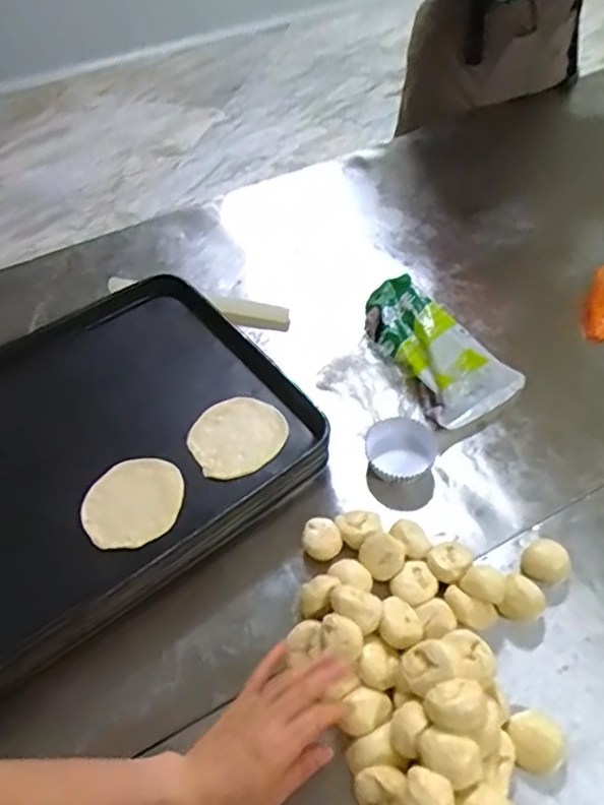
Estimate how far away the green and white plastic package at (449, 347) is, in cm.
83.9
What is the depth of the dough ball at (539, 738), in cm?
55.3
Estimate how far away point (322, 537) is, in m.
0.660
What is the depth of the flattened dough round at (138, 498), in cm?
67.9
